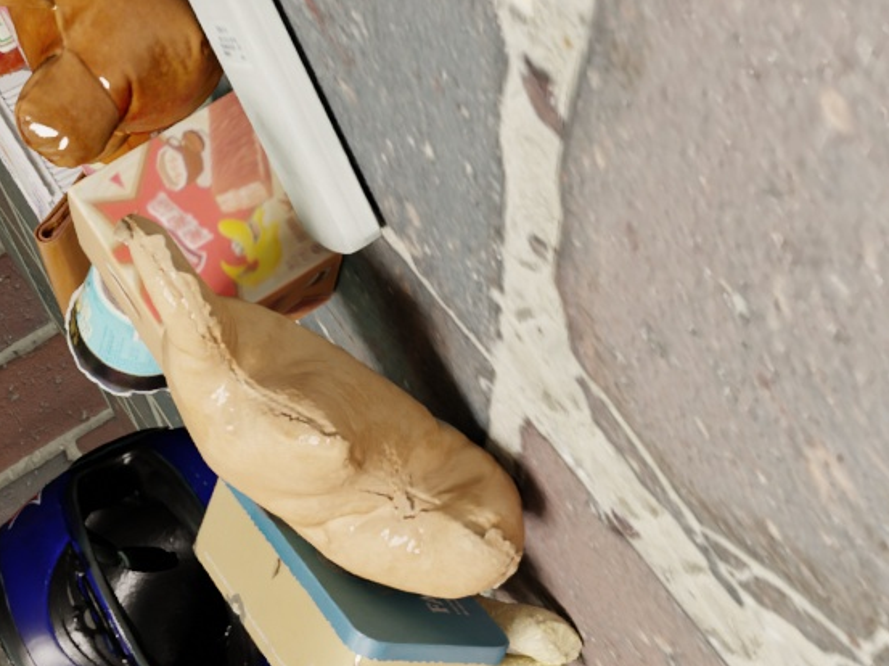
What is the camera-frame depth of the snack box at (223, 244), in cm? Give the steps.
Edge pixels: (69, 314), (283, 183)
Real span across the view ≈ 11.9 cm
Span in the image = √((283 − 69)² + (314 − 183)²) = 251 px
Focal length ≈ 1480 px
Distance = focal length × real span ÷ span in the image = 1480 × 11.9 ÷ 251 = 70.2 cm
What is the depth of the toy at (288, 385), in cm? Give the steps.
Edge pixels: (101, 256), (520, 564)
Real span across the view ≈ 21.7 cm
Span in the image = √((520 − 101)² + (564 − 256)²) = 520 px
Distance = focal length × real span ÷ span in the image = 1480 × 21.7 ÷ 520 = 61.8 cm
